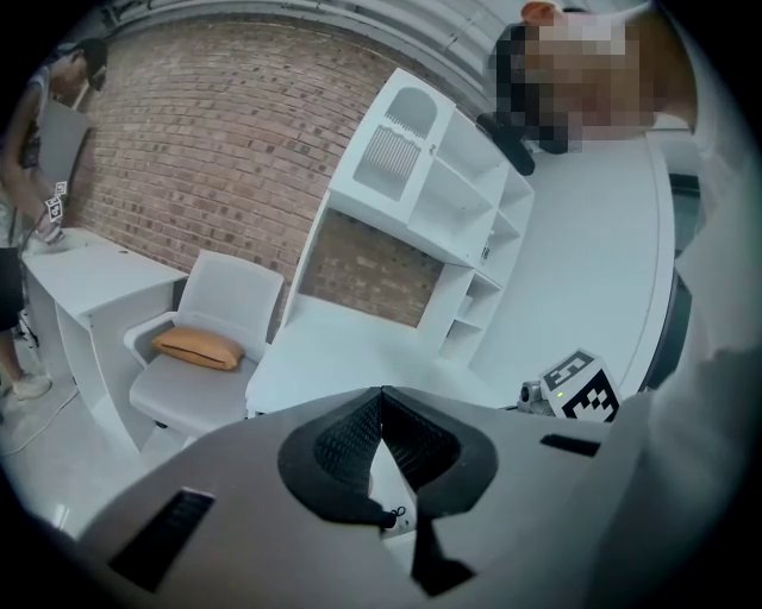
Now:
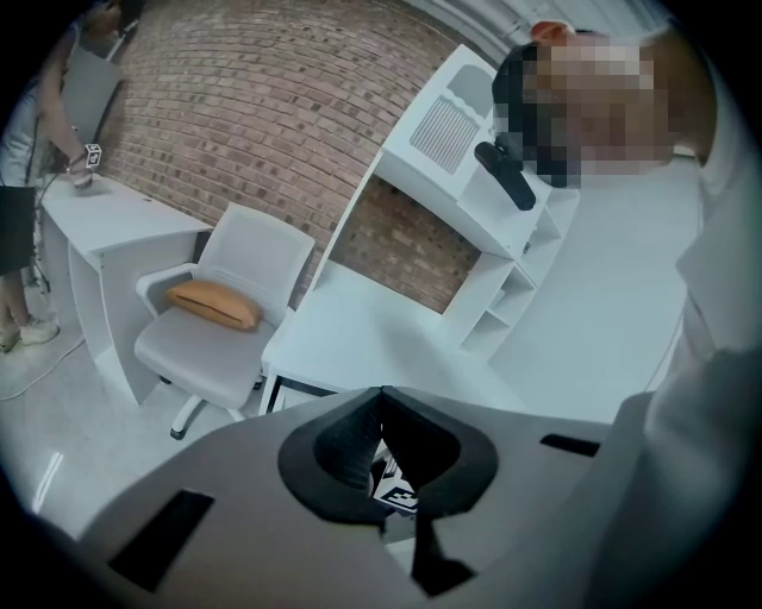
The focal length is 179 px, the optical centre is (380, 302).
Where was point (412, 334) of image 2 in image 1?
[385, 354]
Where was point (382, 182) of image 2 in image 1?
[339, 214]
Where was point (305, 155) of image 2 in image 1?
[265, 197]
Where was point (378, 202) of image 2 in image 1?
[338, 233]
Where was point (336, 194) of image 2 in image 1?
[298, 230]
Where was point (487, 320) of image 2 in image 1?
[459, 327]
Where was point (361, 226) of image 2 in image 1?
[326, 257]
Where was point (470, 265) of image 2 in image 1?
[436, 277]
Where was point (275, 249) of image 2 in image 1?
[248, 289]
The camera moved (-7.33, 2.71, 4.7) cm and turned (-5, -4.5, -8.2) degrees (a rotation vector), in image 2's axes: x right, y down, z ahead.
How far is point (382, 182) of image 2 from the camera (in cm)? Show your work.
Same point in image 1: (339, 214)
Lens distortion: too large to triangulate
Estimated depth ≈ 72.8 cm
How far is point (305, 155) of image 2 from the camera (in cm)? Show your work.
Same point in image 1: (265, 197)
Lens distortion: too large to triangulate
Estimated depth ≈ 61.9 cm
